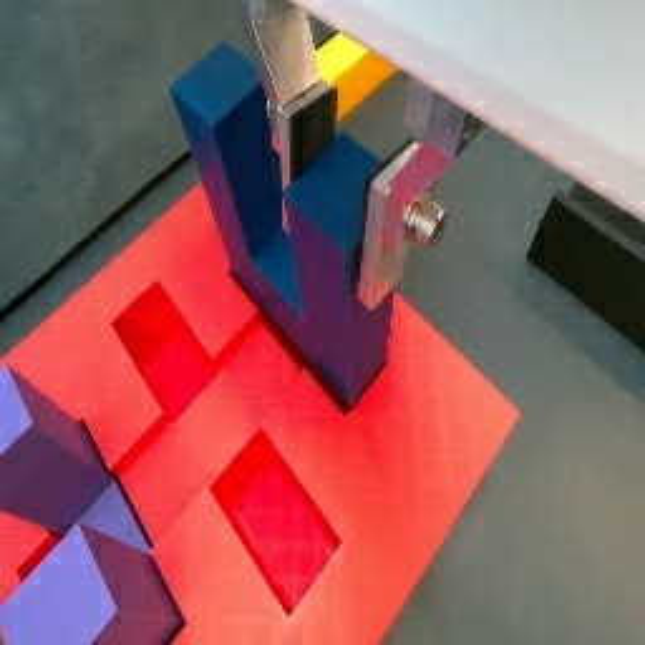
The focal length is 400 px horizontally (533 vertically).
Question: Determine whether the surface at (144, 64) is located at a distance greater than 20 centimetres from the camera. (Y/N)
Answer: Y

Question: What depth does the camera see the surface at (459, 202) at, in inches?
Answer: The camera is 12.9 inches from the surface at (459, 202).

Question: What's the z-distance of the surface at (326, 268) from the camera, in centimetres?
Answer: Its depth is about 14.3 centimetres.

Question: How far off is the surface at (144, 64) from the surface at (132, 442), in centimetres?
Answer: About 26.4 centimetres, straight-line.

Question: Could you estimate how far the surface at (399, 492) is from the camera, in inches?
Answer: 7.4 inches or so.

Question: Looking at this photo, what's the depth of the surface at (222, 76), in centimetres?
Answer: Maybe 16.7 centimetres.

